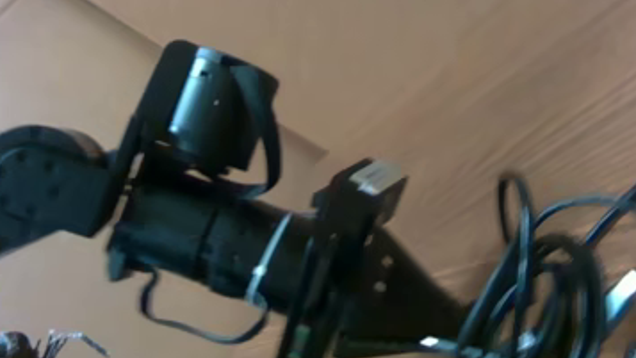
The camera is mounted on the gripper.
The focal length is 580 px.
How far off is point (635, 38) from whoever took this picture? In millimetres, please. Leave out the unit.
407
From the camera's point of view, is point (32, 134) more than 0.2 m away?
Yes
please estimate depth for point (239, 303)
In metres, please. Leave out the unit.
1.031
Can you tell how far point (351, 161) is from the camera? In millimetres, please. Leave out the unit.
940
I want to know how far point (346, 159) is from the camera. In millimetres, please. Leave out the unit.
984
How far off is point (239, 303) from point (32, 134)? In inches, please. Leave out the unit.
30.6
